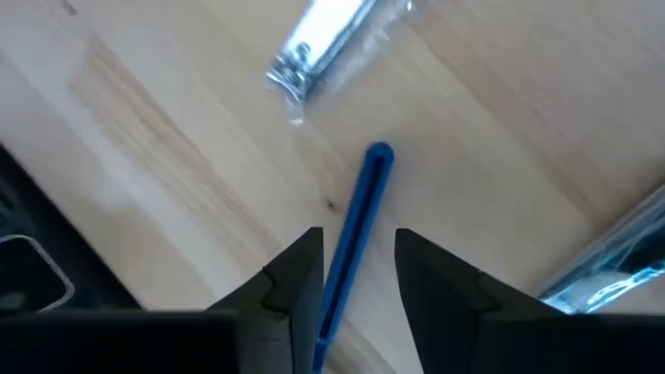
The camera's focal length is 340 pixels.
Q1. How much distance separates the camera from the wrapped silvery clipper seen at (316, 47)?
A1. approximately 11.1 cm

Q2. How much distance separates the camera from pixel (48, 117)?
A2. approximately 16.9 cm

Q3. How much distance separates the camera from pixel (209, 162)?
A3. approximately 14.6 cm

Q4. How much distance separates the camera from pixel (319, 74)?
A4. approximately 11.5 cm

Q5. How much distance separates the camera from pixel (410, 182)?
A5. approximately 12.2 cm

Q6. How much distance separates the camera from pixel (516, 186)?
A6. approximately 11.2 cm

